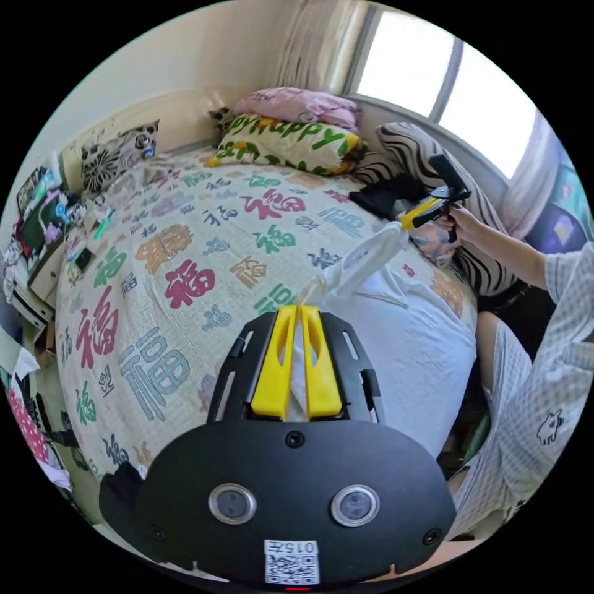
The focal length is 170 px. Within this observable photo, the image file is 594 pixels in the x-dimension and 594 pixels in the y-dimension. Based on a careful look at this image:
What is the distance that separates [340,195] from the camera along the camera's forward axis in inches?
24.09

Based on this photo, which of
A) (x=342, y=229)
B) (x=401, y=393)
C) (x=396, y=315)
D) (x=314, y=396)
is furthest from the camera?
(x=342, y=229)

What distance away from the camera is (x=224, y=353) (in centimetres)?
26.6

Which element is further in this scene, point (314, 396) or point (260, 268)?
point (260, 268)

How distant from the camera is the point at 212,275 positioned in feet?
1.10

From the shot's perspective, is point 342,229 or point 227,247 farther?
point 342,229

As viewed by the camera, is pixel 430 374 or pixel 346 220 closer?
pixel 430 374

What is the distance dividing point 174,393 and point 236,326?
6.32 inches

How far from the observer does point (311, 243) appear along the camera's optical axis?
1.364ft

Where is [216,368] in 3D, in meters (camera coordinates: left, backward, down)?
(0.134, -0.251, 0.105)

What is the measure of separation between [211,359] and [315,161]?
869 mm

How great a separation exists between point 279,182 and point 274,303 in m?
0.55

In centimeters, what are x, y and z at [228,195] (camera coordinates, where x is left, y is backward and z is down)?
(24.3, -49.7, -36.5)

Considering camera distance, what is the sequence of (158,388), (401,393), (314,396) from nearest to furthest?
(314,396), (158,388), (401,393)

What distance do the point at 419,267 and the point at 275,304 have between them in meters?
0.46

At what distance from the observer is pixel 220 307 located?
0.30 meters

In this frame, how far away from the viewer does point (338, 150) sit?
59.0 centimetres

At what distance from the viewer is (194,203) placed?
0.47 metres

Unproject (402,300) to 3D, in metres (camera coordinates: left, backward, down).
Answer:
(-0.250, -0.378, -0.007)

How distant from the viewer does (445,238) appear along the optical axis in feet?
1.52

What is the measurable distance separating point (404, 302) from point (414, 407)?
0.776 ft

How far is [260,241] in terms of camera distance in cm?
39.7

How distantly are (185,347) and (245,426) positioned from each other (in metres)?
0.28
